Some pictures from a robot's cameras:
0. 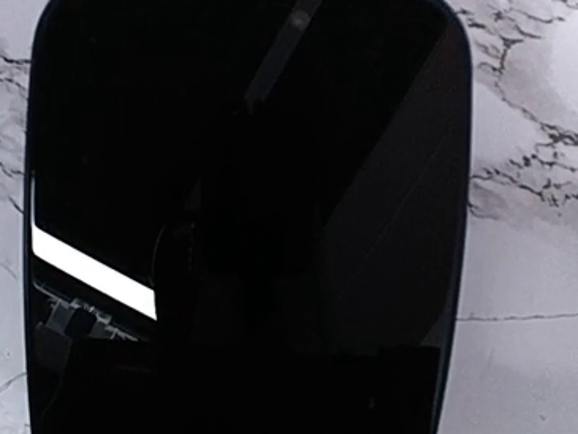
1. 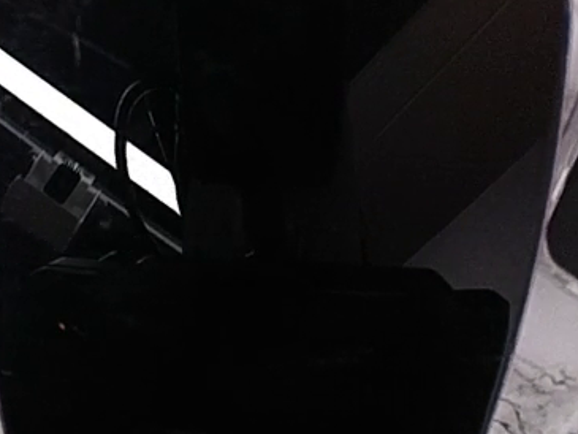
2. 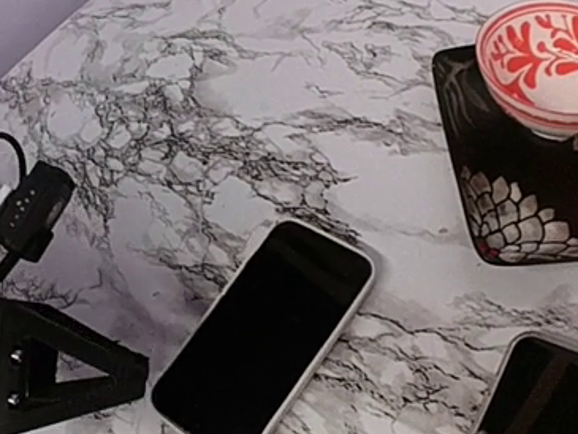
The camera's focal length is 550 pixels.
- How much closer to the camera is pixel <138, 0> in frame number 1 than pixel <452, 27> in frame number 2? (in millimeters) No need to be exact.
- 397 mm
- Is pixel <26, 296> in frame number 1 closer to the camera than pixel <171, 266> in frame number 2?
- yes
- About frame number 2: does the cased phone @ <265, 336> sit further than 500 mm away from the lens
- no
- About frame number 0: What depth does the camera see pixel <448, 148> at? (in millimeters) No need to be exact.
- around 82 mm
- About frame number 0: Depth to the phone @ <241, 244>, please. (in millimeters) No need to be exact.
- around 80 mm
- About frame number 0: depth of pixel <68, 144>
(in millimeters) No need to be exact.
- around 76 mm
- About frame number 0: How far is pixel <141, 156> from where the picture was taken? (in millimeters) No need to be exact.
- around 78 mm
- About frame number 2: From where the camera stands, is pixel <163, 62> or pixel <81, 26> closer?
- pixel <163, 62>
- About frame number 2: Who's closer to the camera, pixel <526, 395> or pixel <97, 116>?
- pixel <526, 395>
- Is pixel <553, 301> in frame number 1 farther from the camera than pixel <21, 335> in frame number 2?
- no
